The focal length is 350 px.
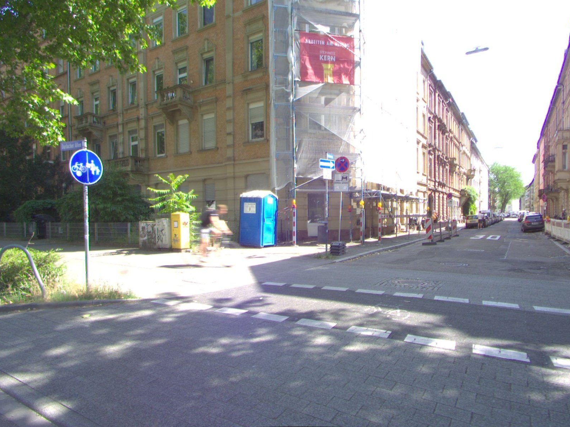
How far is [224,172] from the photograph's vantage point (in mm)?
20117

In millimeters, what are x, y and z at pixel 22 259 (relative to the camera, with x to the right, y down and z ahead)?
(-4860, 831, 6689)

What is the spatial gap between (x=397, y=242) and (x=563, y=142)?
2512cm

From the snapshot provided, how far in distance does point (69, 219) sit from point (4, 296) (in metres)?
13.9

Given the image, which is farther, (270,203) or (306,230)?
(306,230)

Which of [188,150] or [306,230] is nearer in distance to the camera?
[306,230]

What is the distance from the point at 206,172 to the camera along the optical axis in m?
21.0

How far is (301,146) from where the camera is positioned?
52.5 feet

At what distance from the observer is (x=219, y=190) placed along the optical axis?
20315 millimetres

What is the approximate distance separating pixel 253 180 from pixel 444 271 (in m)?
12.1

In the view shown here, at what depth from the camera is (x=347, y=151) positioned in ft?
55.1

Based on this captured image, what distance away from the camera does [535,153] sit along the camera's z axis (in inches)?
3048

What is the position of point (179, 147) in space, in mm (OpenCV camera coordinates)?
(-6639, -4014, 22464)

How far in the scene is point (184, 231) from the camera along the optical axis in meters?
12.5

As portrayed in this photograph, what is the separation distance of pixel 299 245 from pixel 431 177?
1026 inches

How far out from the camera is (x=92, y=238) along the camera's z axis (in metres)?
16.7

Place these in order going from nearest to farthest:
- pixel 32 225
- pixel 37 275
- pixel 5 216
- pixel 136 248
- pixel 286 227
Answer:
pixel 37 275 < pixel 136 248 < pixel 286 227 < pixel 32 225 < pixel 5 216

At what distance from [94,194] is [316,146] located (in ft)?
34.5

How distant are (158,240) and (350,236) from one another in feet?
31.0

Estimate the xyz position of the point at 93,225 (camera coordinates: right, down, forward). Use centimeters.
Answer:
(-1022, 63, 1913)

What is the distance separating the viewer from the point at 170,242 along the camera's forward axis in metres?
12.6

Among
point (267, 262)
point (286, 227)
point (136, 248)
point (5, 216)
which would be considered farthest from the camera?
point (5, 216)

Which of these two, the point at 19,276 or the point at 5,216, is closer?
the point at 19,276
